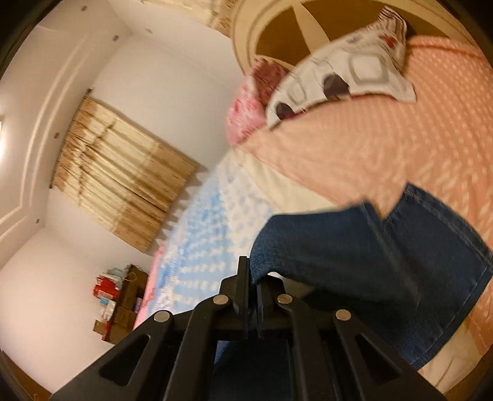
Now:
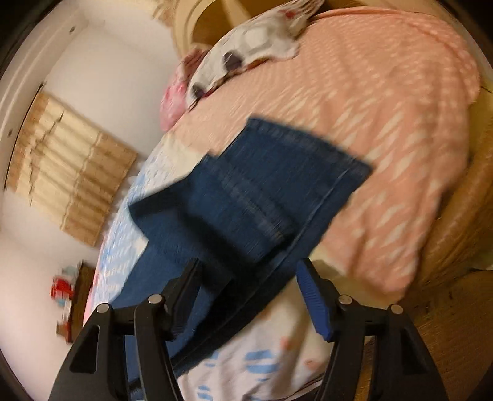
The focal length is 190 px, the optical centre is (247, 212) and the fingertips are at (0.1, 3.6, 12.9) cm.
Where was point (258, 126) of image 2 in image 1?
[420, 201]
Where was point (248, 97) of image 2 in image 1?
[385, 147]
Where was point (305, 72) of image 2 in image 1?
[442, 133]
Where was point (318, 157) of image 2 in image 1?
[472, 249]
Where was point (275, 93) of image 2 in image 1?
[422, 155]
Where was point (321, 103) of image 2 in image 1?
[469, 187]
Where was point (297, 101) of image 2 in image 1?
[449, 177]
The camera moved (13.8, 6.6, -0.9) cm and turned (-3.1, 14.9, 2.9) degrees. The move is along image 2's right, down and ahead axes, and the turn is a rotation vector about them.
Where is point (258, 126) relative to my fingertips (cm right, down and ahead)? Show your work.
In image 1: (420, 201)
Lens distortion: too large to triangulate
Estimated depth: about 19.6 cm
Right of the camera: about 1.2 cm
Down from the camera: about -9.5 cm
Offset = (right, down, depth) - fingertips = (1.2, -9.5, 19.6) - (0.1, 3.6, 12.9) = (1.1, -13.1, 6.7) cm
Between the fingers? no
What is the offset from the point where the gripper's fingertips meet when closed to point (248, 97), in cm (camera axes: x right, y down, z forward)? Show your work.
In image 1: (385, 147)
Lens distortion: too large to triangulate
Estimated depth: about 27.0 cm
Right of the camera: about 0.1 cm
Down from the camera: about -19.0 cm
Offset = (right, down, depth) - fingertips = (0.1, -19.0, 27.0) - (0.1, 3.6, 12.9) = (0.0, -22.6, 14.1) cm
Between the fingers? no
